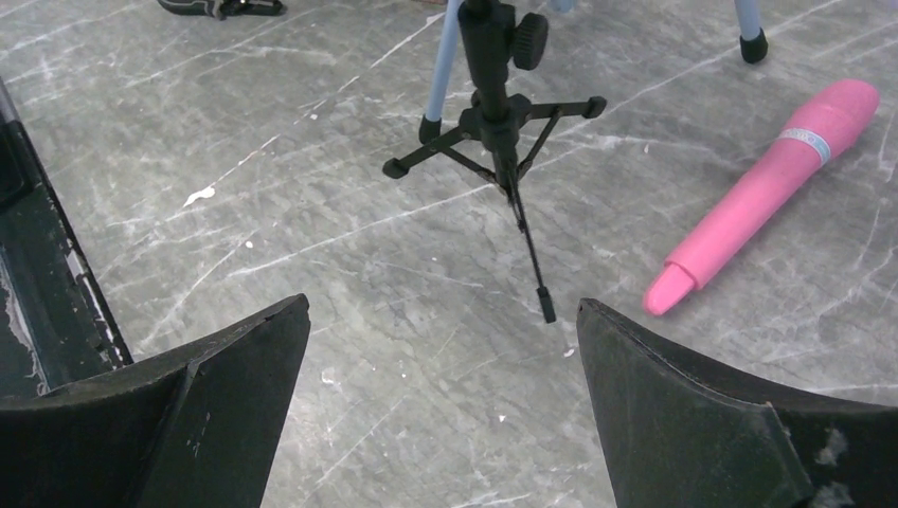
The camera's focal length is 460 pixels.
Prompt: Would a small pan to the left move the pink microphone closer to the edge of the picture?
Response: yes

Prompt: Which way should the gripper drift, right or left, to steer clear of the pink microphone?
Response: left

